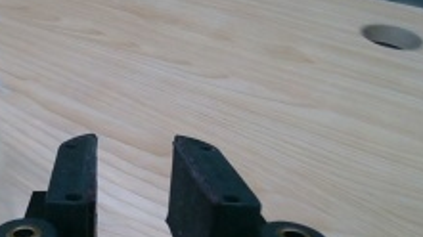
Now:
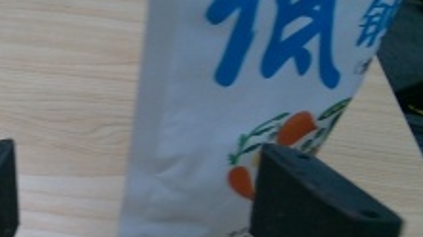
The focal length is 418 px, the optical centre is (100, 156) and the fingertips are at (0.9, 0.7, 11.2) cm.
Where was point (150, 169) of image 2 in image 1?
out of view
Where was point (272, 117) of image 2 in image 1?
out of view
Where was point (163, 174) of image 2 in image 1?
out of view
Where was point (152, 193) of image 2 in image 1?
out of view
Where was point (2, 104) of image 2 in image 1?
[345, 184]
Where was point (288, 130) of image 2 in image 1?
out of view
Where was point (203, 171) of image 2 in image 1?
out of view
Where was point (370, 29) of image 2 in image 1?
out of view
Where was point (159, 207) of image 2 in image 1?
out of view
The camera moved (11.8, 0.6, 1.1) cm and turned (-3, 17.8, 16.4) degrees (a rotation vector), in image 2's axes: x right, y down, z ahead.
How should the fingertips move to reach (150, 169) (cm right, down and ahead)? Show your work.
Same point in image 1: out of view, so can't triangulate
Estimated depth ≈ 12.2 cm
Right of the camera = (x − centre x) × depth ÷ focal length = (150 − 100) × 12.2 ÷ 418 = 1.5 cm
Down from the camera = (y − centre y) × depth ÷ focal length = (169 − 156) × 12.2 ÷ 418 = 0.4 cm
Offset = (right, down, depth) − fingertips = (1.5, 0.4, 12.2) − (0.9, 0.7, 11.2) = (0.6, -0.3, 1.0) cm
Between the fingers? maybe
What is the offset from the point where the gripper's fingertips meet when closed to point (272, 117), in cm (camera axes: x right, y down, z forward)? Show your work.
Same point in image 1: out of view, so can't triangulate
Estimated depth ≈ 12.5 cm
Right of the camera = (x − centre x) × depth ÷ focal length = (272 − 100) × 12.5 ÷ 418 = 5.1 cm
Down from the camera = (y − centre y) × depth ÷ focal length = (117 − 156) × 12.5 ÷ 418 = -1.2 cm
Offset = (right, down, depth) − fingertips = (5.1, -1.2, 12.5) − (0.9, 0.7, 11.2) = (4.2, -1.9, 1.3) cm
Between the fingers? no
